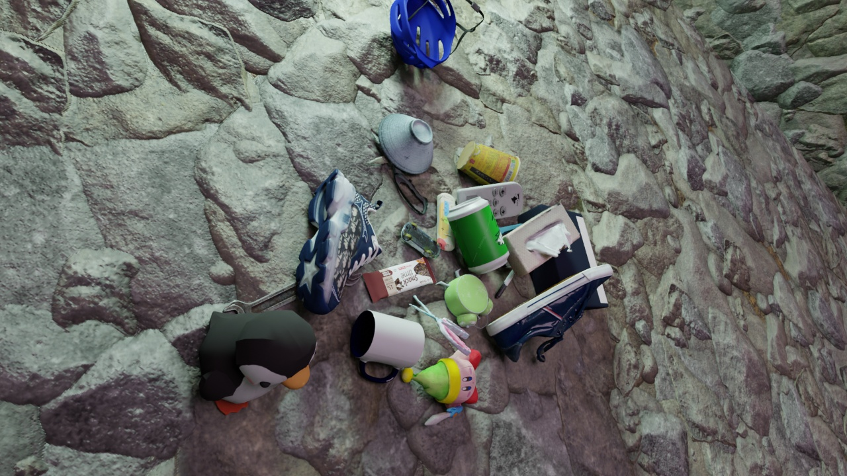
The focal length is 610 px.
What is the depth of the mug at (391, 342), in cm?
100.4
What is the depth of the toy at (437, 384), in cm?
105.5
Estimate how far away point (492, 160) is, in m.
1.279
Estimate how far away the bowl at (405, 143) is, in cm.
122.0
